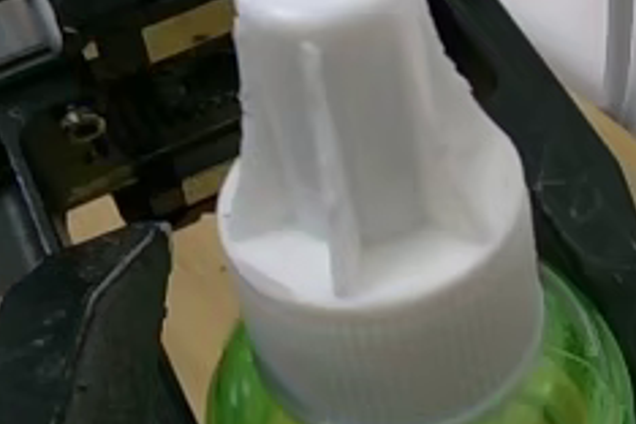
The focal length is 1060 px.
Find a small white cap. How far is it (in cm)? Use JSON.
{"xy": [376, 210], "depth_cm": 8.4}
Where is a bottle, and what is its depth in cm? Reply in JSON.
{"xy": [419, 414], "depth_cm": 9.1}
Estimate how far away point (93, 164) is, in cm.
13.5
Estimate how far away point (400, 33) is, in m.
0.078
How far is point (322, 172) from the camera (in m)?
0.082
